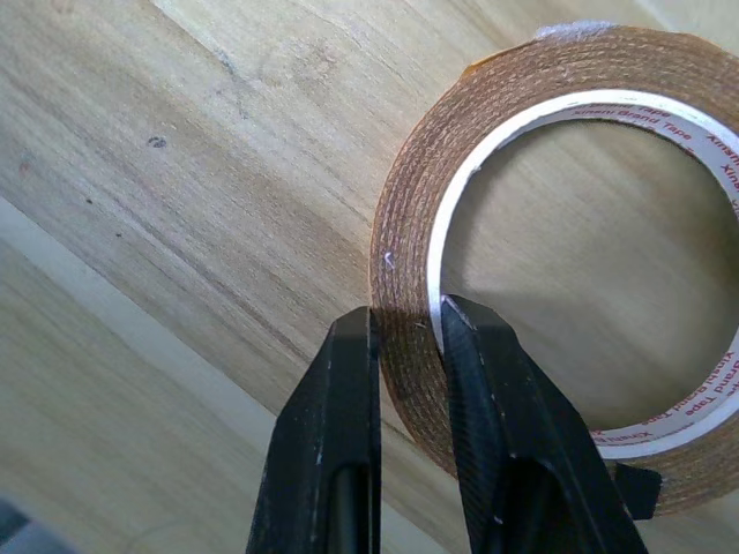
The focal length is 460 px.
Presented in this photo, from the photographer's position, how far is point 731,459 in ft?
0.319

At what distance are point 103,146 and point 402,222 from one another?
0.251 ft

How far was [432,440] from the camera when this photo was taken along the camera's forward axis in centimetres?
10.0

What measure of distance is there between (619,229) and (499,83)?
0.156ft

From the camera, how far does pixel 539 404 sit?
0.212ft

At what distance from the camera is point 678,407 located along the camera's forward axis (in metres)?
0.108

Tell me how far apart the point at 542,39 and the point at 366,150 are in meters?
0.047

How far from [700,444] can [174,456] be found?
124mm

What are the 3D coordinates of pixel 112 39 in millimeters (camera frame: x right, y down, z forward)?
(-62, -58, 111)

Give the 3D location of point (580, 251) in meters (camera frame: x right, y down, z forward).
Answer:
(0.054, -0.006, 0.113)

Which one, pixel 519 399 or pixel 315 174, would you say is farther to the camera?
pixel 315 174

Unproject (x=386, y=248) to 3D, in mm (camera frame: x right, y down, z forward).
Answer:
(5, -6, 103)

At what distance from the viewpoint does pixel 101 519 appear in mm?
115

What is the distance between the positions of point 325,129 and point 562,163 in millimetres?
58

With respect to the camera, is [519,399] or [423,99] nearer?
[519,399]

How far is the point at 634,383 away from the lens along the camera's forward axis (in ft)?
0.371

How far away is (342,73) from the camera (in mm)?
111

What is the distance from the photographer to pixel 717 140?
3.94 inches

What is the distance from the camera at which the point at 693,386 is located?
11.3 cm

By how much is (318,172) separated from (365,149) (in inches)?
0.51
